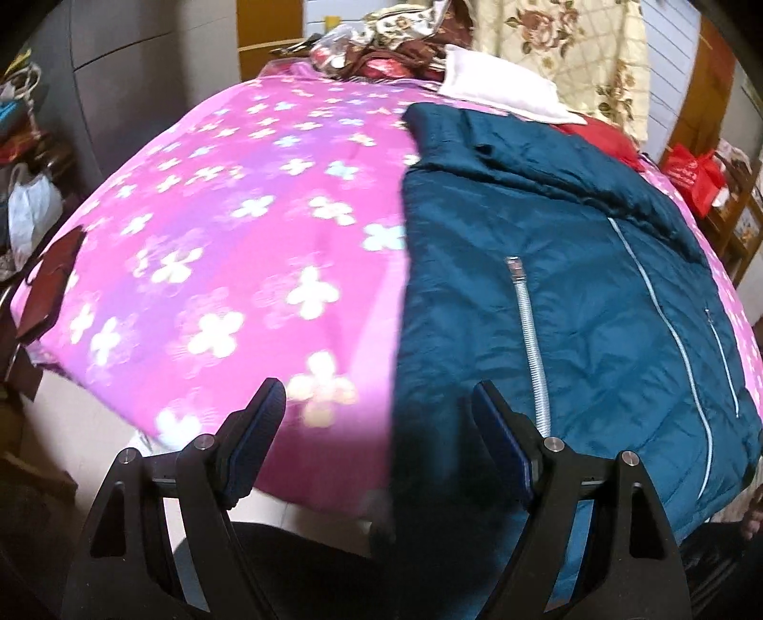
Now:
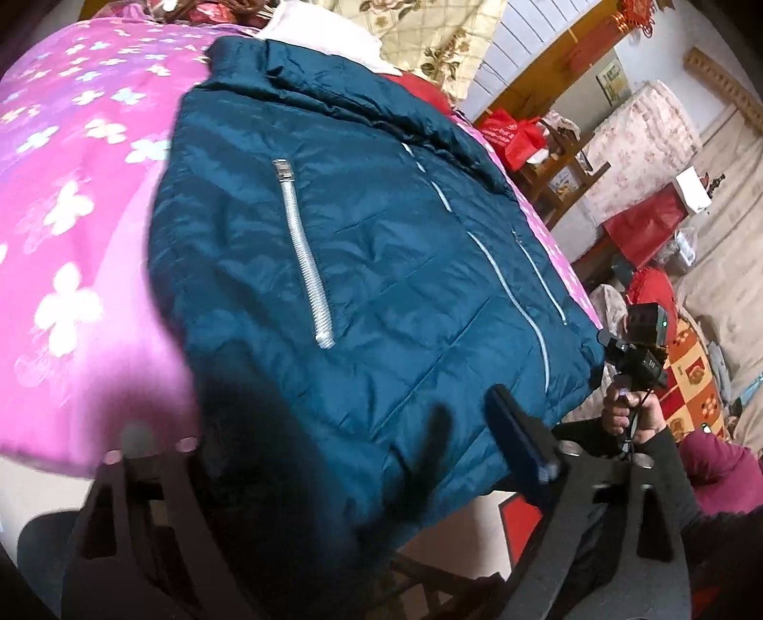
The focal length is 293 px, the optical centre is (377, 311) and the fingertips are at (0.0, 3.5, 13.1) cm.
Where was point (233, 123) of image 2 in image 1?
[463, 216]
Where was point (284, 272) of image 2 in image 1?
[519, 386]
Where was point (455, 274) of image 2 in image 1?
[652, 381]
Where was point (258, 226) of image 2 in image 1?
[498, 337]
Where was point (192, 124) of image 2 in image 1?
[427, 218]
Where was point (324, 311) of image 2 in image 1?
[547, 424]
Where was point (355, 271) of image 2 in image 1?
[574, 383]
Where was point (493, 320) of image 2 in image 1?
[674, 428]
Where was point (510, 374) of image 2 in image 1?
[674, 482]
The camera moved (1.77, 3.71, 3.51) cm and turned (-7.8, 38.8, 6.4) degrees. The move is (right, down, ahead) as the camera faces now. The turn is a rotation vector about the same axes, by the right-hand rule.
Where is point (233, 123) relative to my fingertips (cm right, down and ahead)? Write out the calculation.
Same point in image 1: (463, 216)
Lens distortion: too large to triangulate
Estimated depth ≈ 17.6 cm
Right of the camera ≈ -11.4 cm
Down from the camera ≈ -14.9 cm
Offset = (right, down, depth) - fingertips = (-11.4, -14.9, 17.6) - (0.0, 3.5, 13.1) = (-11.4, -18.4, 4.5) cm
Between the fingers? no
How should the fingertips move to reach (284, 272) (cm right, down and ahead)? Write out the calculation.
Same point in image 1: (519, 386)
Lens distortion: too large to triangulate
Estimated depth ≈ 14.1 cm
Right of the camera ≈ -4.7 cm
Down from the camera ≈ -2.0 cm
Offset = (right, down, depth) - fingertips = (-4.7, -2.0, 14.1) - (0.0, 3.5, 13.1) = (-4.7, -5.5, 1.0) cm
Between the fingers? no
